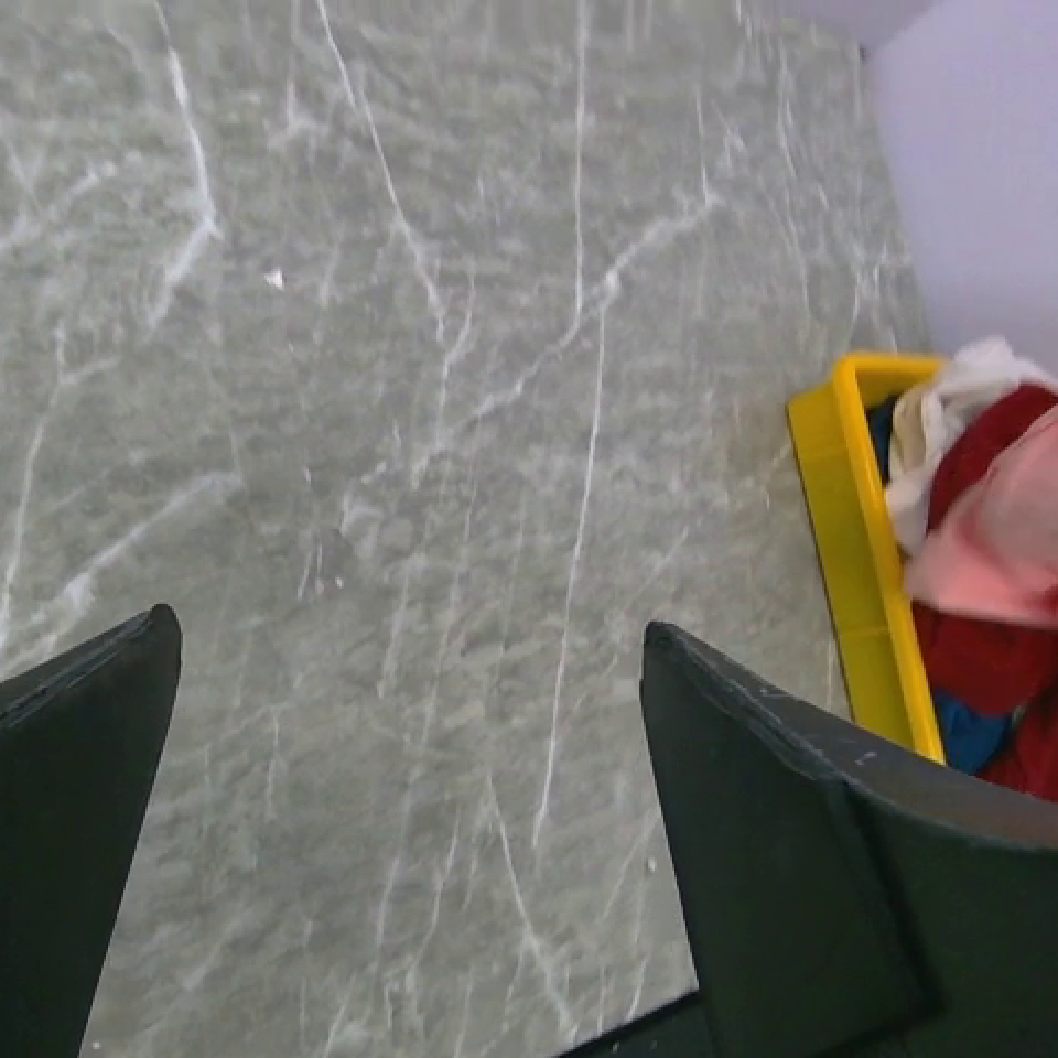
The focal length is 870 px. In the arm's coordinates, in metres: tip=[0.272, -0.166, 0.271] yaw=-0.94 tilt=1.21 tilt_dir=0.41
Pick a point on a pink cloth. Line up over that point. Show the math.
Pink cloth: pixel (1045, 541)
Where the gripper would land: (117, 710)
Gap right in the picture ≈ 0.425 m
Gap up in the picture ≈ 0.098 m
Picture right, in the arm's axes = (cos(yaw), sin(yaw)) = (cos(-0.94), sin(-0.94)) = (0.590, -0.808)
Picture up, in the arm's axes = (-sin(yaw), cos(yaw)) = (0.808, 0.590)
Move = gap right * picture right + gap up * picture up = 0.425 * (0.590, -0.808) + 0.098 * (0.808, 0.590) = (0.330, -0.286) m
Target = tip + move = (0.272, -0.166) + (0.330, -0.286) = (0.602, -0.452) m
Length of the move = sqrt(0.330^2 + (-0.286)^2) = 0.437 m
Lined up before the move (within 0.02 m)? 0.437 >= 0.02, so no
